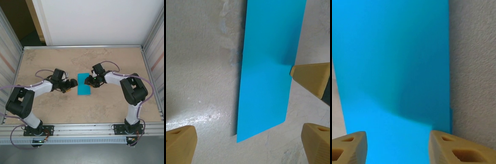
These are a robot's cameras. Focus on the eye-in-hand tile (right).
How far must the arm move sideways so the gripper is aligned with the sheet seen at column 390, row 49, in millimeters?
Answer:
From here, 5 millimeters left.
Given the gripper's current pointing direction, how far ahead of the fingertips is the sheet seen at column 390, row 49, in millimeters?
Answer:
Close to 31 millimeters.
